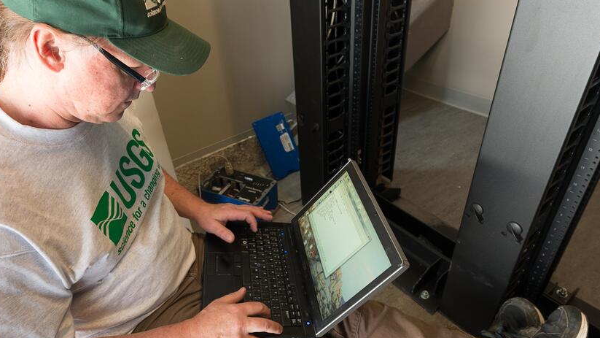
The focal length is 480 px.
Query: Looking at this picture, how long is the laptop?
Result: 36 centimeters
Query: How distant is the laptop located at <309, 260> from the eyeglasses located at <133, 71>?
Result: 48 centimeters
